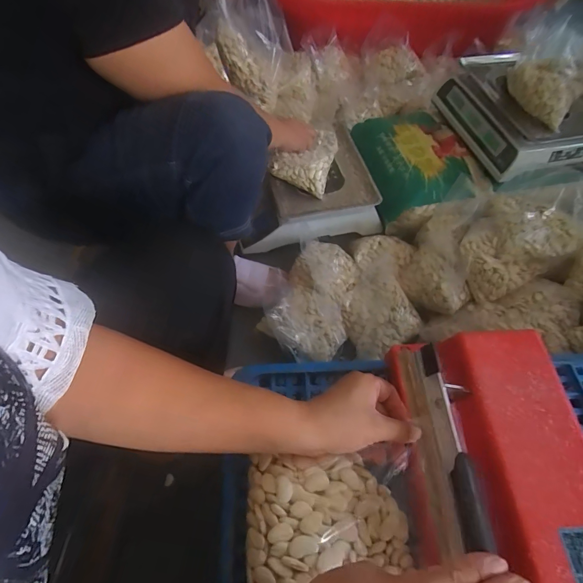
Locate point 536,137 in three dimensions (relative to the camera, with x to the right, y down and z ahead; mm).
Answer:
(532, -335, 791)

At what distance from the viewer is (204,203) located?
0.52 m

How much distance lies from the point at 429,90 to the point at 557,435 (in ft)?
3.69

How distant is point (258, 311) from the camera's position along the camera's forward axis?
789 mm

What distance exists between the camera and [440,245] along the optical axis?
0.77 metres

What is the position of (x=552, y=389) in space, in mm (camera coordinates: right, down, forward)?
(244, 91, 340)

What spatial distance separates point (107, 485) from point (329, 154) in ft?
2.57

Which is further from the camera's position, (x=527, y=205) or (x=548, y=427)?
(x=527, y=205)

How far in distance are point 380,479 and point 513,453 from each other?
116 mm

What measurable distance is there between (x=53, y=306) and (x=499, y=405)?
0.38 metres

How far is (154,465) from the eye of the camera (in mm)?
646

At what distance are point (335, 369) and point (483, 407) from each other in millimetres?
158

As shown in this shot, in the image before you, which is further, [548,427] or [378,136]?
[378,136]

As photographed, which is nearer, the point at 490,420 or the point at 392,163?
the point at 490,420

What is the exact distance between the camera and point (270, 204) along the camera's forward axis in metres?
0.86

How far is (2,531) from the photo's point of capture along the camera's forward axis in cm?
17.8

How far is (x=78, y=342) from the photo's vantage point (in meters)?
0.28

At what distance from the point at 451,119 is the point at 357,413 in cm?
86.4

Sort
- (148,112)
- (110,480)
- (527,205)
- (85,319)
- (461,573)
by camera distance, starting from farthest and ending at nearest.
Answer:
(527,205) > (110,480) > (148,112) > (85,319) > (461,573)

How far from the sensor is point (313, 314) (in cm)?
74.7

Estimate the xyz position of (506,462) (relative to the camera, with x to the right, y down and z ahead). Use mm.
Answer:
(180, 143, 305)

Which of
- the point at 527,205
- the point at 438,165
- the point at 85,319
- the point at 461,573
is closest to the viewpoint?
the point at 461,573

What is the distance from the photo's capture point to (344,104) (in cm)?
107.3
